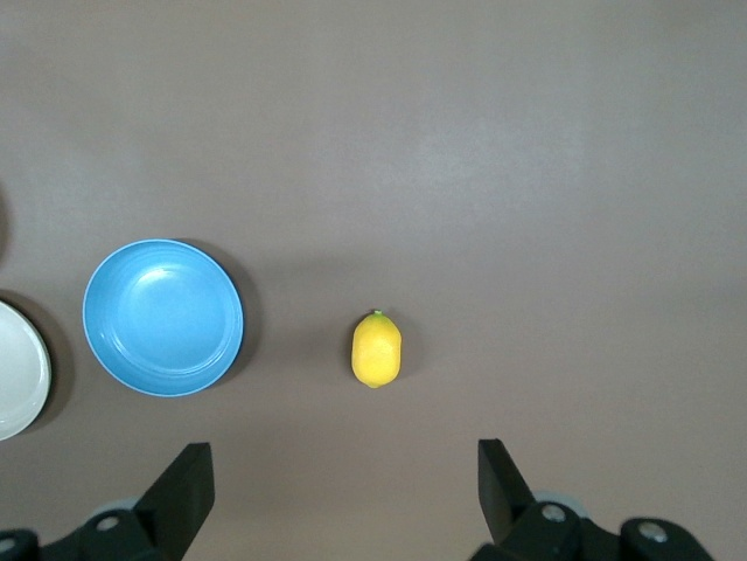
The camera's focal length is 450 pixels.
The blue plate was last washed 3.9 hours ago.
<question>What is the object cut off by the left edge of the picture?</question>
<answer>It looks like a white round plate, only partly in view.</answer>
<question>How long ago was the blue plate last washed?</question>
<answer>The blue plate was last washed 3.9 hours ago.</answer>
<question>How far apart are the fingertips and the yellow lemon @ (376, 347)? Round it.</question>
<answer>14 in</answer>
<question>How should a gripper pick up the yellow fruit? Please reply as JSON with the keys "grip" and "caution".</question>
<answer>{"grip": "close the jaws gently on both sides of its middle", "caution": "avoid squeezing hard, and watch that it doesn't roll away"}</answer>
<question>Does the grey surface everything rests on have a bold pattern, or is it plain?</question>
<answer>Plain, with no bold pattern</answer>
